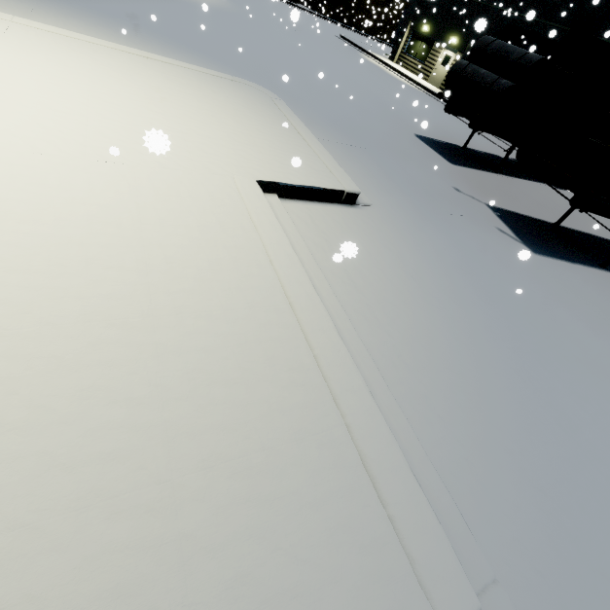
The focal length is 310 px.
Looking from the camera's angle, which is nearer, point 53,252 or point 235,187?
point 53,252

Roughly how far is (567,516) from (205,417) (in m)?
3.30

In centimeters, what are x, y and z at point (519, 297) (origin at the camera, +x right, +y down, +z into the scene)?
(370, -13, 536)

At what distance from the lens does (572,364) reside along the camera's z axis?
4.47 m

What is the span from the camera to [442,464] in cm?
275

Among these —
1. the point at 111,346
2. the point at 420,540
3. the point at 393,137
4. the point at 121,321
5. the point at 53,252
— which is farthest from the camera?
the point at 393,137

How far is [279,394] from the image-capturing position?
7.89 feet

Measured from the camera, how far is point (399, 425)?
2777mm

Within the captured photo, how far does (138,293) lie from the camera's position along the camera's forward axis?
8.64ft

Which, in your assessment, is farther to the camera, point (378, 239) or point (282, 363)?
point (378, 239)

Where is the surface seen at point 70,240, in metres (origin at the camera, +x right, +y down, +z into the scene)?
(-2.09, -0.57, 2.80)

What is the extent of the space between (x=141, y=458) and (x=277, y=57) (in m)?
16.2

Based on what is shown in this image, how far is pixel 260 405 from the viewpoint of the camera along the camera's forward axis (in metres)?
2.30

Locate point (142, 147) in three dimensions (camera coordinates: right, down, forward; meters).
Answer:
(-2.22, -2.15, 4.27)

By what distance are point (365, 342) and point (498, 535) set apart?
1943mm

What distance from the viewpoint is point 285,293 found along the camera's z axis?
126 inches

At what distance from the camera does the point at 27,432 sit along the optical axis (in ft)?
5.80

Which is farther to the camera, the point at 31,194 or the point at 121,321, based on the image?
the point at 31,194

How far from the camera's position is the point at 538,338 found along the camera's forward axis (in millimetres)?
4664

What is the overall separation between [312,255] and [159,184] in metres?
2.10

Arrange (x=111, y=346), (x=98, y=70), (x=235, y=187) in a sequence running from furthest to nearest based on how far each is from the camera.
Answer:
(x=98, y=70) > (x=235, y=187) > (x=111, y=346)

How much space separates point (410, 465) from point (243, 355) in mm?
1647

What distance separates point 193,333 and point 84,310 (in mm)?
810
